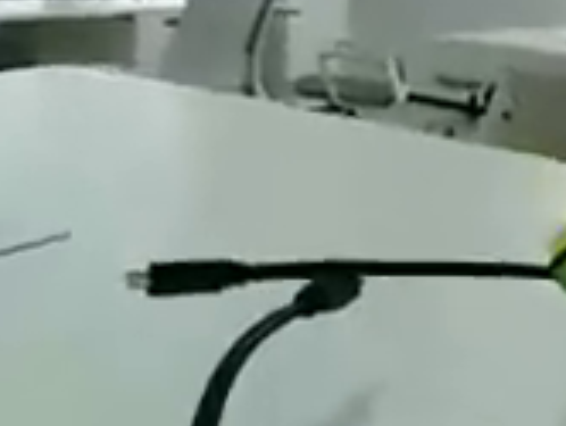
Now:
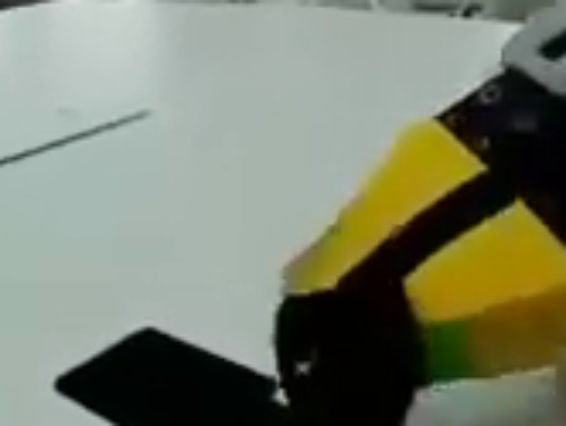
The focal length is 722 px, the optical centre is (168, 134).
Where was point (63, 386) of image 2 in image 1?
out of view
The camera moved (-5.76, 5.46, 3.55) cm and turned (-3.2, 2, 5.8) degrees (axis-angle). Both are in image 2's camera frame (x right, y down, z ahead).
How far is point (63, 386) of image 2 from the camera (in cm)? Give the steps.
Same point in image 1: out of view, so can't triangulate
Depth ≈ 17.0 cm
